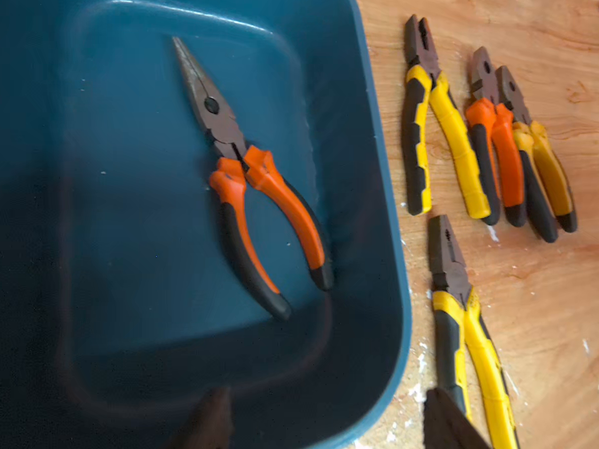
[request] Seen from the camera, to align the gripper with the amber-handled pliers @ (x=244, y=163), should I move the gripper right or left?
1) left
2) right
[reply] 1)
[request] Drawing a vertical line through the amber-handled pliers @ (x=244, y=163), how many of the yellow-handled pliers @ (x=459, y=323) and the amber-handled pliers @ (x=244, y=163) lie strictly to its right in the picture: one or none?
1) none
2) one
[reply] 2)
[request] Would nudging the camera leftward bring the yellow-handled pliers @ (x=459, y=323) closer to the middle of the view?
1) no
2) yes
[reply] 1)
